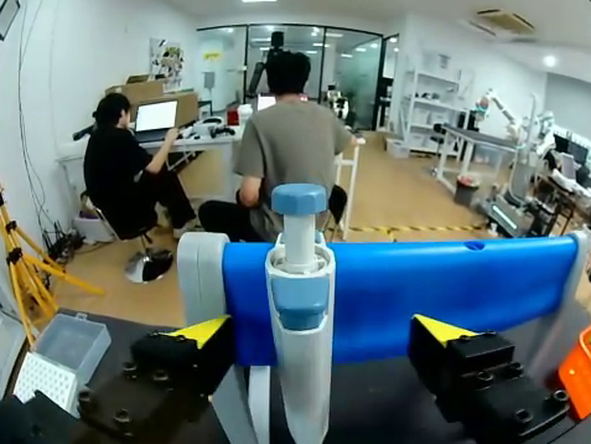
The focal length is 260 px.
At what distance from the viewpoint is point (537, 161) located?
1824 mm

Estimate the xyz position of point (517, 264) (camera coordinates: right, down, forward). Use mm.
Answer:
(135, 27, 118)

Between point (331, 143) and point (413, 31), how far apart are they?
3.940 metres

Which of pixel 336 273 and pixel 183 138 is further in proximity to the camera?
pixel 183 138

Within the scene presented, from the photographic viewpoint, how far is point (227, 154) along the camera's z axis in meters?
1.533

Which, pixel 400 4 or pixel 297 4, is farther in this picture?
pixel 297 4

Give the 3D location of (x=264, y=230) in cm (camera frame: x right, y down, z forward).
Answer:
(-13.7, 3.6, 116.4)

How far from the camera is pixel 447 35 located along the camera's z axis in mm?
3129

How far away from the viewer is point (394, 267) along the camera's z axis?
11.4 cm

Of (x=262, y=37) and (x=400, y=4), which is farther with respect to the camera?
(x=262, y=37)

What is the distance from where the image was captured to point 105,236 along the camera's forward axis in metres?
1.730

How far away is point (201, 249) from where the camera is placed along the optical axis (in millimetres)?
109

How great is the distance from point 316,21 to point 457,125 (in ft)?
11.568

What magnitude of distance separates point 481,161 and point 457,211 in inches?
114.40

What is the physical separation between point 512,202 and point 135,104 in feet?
13.519

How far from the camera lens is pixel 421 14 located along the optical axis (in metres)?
3.022

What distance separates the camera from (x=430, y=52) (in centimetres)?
335.2

